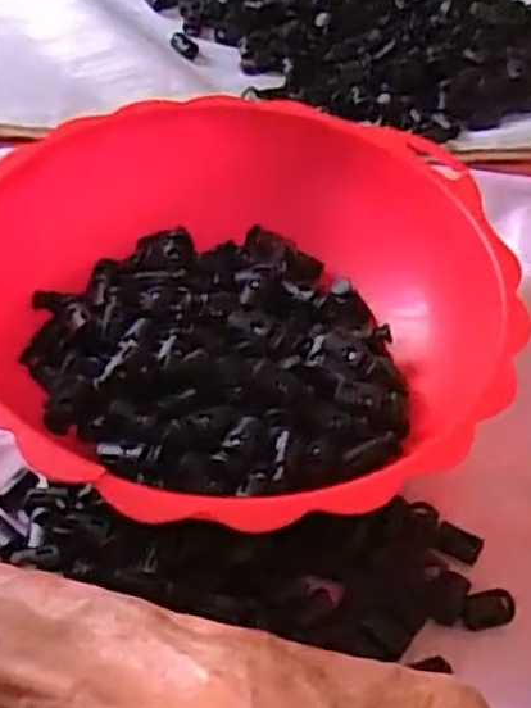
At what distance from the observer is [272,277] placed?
1.438 feet

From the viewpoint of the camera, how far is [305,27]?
2.018 ft

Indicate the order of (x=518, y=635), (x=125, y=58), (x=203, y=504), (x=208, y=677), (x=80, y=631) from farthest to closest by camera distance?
(x=125, y=58)
(x=518, y=635)
(x=203, y=504)
(x=80, y=631)
(x=208, y=677)

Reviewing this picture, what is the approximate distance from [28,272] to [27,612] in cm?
20.6

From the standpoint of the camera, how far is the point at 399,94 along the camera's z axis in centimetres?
57.4

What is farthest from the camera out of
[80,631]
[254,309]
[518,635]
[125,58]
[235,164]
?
[125,58]

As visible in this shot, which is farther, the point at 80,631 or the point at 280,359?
the point at 280,359

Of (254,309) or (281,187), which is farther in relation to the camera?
(281,187)

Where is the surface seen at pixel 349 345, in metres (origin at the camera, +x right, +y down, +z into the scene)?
(0.037, -0.004, 0.393)

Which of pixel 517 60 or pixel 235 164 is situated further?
pixel 517 60

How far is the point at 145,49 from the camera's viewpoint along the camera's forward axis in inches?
23.47

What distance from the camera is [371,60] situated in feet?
1.940

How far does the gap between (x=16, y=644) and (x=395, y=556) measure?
0.563ft

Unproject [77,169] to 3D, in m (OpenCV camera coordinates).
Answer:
(-0.092, -0.090, 0.431)

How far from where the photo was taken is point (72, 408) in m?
0.370

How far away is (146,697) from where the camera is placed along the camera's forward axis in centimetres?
22.1

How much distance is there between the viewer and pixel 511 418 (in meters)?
0.415

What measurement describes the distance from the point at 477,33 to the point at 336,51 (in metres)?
0.102

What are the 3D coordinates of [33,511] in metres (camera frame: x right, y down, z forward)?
(-0.097, 0.066, 0.369)

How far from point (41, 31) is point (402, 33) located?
0.815 ft

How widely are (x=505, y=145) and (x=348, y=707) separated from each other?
1.425 ft

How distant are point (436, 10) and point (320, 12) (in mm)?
87

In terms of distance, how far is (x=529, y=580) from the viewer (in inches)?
14.52
